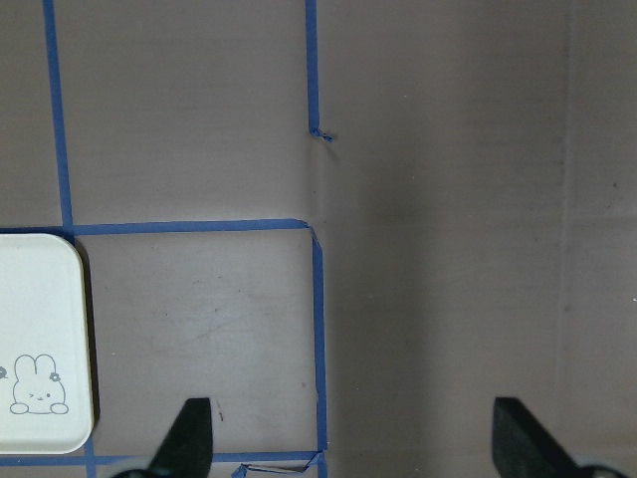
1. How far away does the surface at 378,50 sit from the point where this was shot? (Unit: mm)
427
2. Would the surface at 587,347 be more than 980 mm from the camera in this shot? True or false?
False.
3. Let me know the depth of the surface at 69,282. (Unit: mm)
451
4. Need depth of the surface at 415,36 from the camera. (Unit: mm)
426
